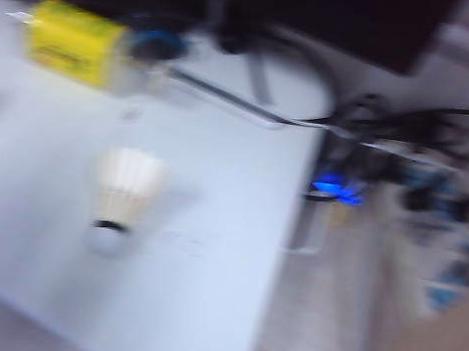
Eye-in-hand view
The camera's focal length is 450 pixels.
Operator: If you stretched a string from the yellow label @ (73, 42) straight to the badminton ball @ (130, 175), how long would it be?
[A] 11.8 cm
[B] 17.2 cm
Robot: [B] 17.2 cm
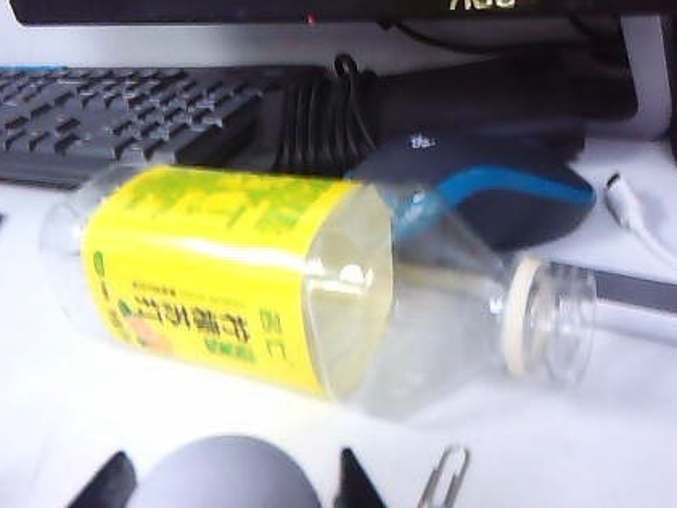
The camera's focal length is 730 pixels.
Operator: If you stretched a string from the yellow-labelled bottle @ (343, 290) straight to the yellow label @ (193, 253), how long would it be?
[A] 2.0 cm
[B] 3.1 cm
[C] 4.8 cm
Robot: [C] 4.8 cm
